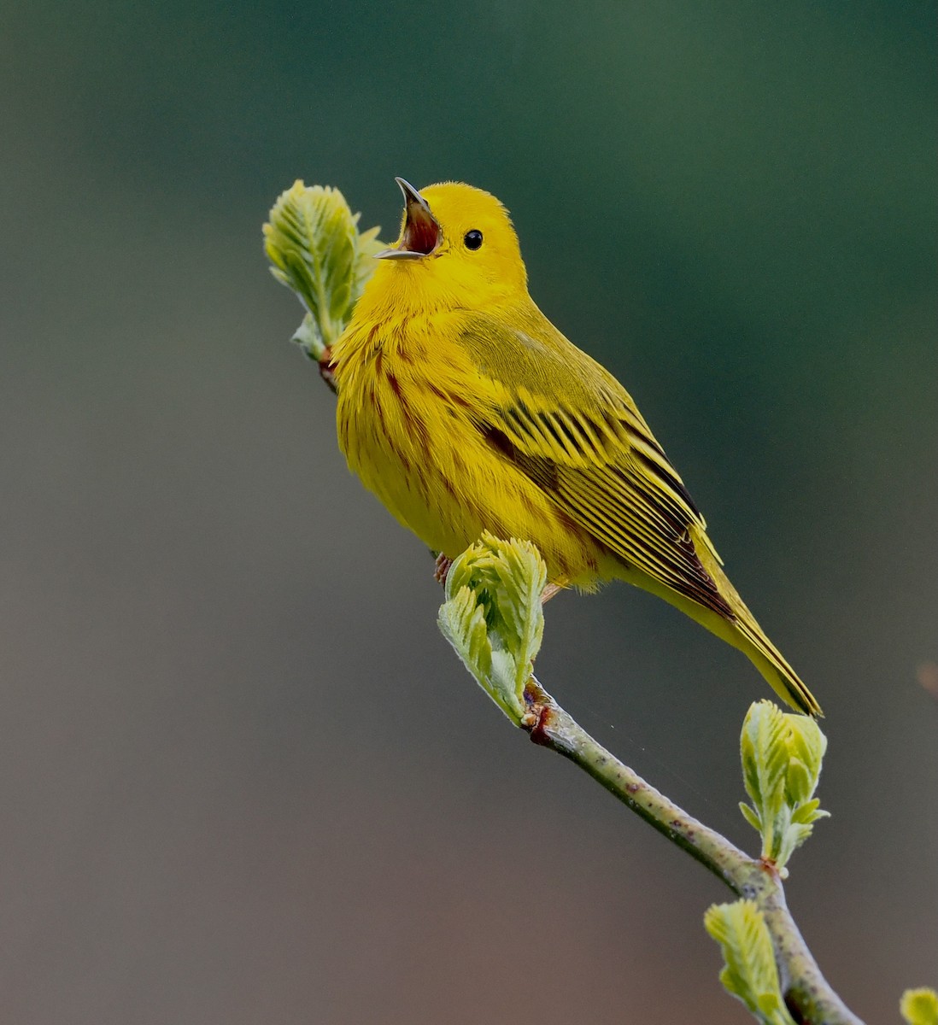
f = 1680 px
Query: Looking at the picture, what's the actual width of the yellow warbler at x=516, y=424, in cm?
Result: roughly 4.5 cm
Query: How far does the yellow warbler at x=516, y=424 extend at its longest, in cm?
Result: roughly 11.2 cm
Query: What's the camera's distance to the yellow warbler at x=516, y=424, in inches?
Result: roughly 12.1 in
